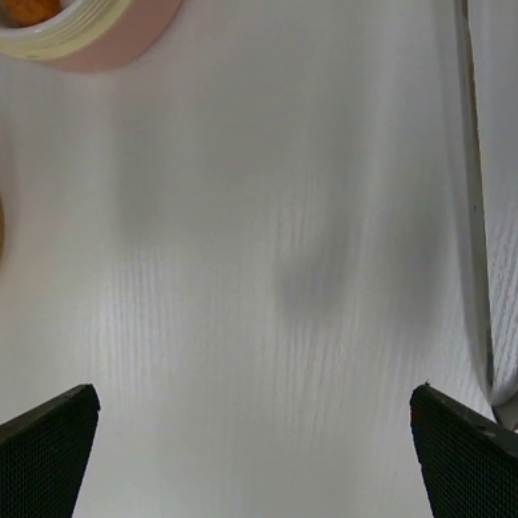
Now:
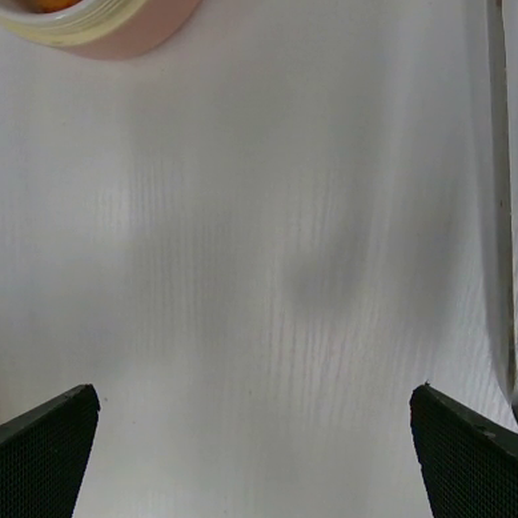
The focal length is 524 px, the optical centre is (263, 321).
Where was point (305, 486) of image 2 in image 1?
[292, 492]
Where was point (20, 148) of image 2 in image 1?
[0, 161]
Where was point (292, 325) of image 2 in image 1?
[274, 332]
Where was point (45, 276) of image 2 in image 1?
[27, 288]
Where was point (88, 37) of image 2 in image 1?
[65, 51]
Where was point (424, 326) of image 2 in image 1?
[404, 330]
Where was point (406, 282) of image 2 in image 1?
[386, 287]
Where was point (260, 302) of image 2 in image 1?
[242, 310]
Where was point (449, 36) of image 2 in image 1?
[420, 46]
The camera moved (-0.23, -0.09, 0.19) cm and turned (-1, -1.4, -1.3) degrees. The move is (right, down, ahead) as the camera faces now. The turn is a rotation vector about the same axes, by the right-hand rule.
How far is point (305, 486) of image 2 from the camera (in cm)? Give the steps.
Match in image 1: (292, 492)
Lens distortion: small
With the camera's turn undone = (292, 492) rotated by (1, 1.4, 1.3) degrees = (301, 483)
Disparity in x = 301 - 305 = -4 px, too small to triangulate
Depth by eye ≈ 27.2 cm
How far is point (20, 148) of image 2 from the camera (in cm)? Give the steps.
Match in image 1: (0, 161)
Lens distortion: small
With the camera's turn undone = (0, 161) rotated by (1, 1.4, 1.3) degrees = (18, 147)
Disparity in x = 18 - 20 = -2 px, too small to triangulate
Depth by eye ≈ 27.9 cm
